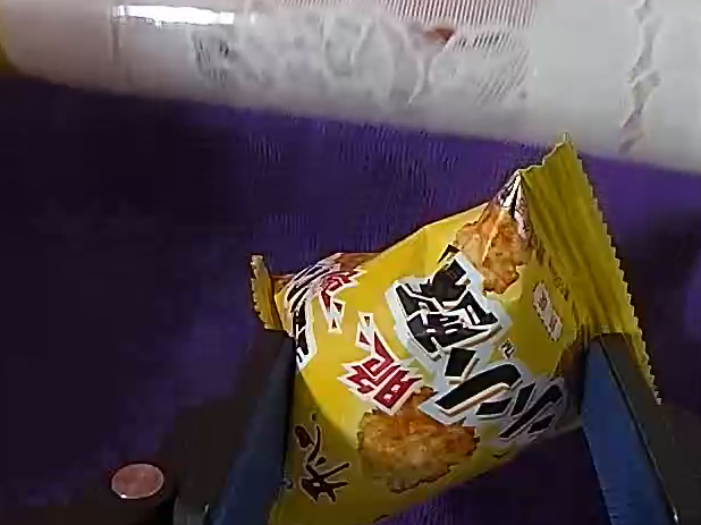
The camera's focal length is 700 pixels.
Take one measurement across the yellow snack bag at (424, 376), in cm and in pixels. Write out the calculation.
Actual size: about 3.8 cm
Edge pixels: (379, 253), (463, 479)
Size in pixels = sqrt((463 - 379)^2 + (479 - 253)^2) = 241 px
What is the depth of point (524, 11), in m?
0.14
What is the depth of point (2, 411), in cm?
15.4
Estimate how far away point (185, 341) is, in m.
0.17
